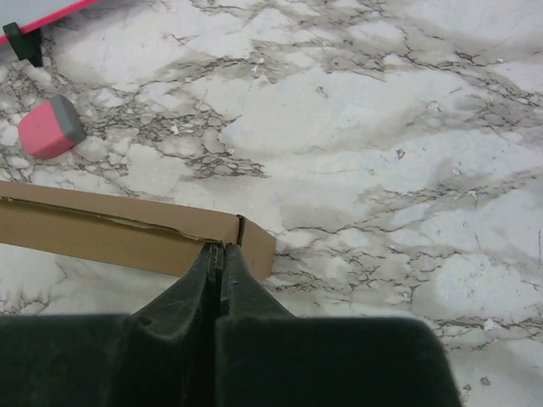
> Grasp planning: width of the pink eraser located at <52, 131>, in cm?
Side to side, the width of the pink eraser located at <52, 131> is about 5.6 centimetres.
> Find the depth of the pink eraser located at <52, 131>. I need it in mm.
The distance from the camera to the pink eraser located at <52, 131> is 319 millimetres.
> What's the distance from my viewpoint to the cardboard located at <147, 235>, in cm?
The range from the camera to the cardboard located at <147, 235> is 16.7 centimetres.
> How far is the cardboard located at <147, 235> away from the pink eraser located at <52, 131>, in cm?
Taking depth into account, the cardboard located at <147, 235> and the pink eraser located at <52, 131> are 20.9 centimetres apart.
